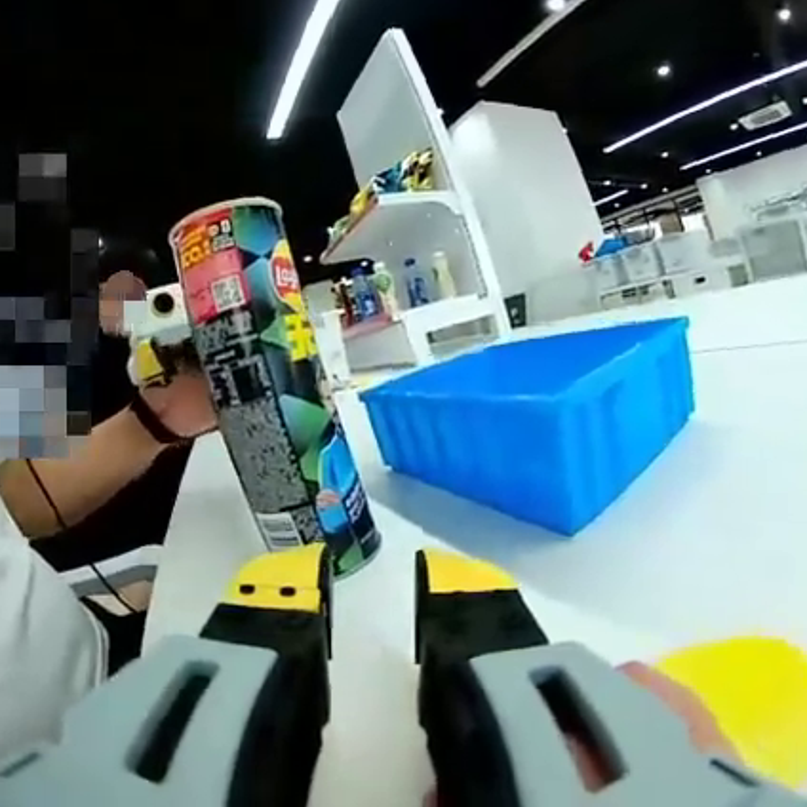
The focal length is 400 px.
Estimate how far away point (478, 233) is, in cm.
129.6
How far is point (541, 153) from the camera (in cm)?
294.8
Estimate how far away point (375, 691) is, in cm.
10.5
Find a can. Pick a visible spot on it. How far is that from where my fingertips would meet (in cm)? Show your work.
Where the fingertips would meet: pixel (415, 519), depth ≈ 12.8 cm
Can: pixel (250, 316), depth ≈ 18.2 cm
Ahead = object depth − fingertip depth = 18.2 − 12.8 = 5.4 cm
Right of the fingertips ≈ -7.3 cm
Down from the fingertips ≈ -7.3 cm
Distance = √(ahead² + right² + down²) = √(5.4² + (-7.3)² + (-7.3)²) = 11.7 cm
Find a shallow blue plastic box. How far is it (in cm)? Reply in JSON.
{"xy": [537, 429], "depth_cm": 16.7}
